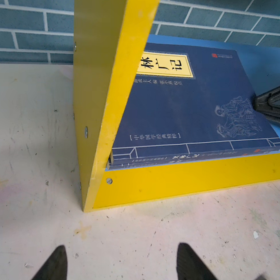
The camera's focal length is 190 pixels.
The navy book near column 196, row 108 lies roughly 14.9 cm from the fingertips.
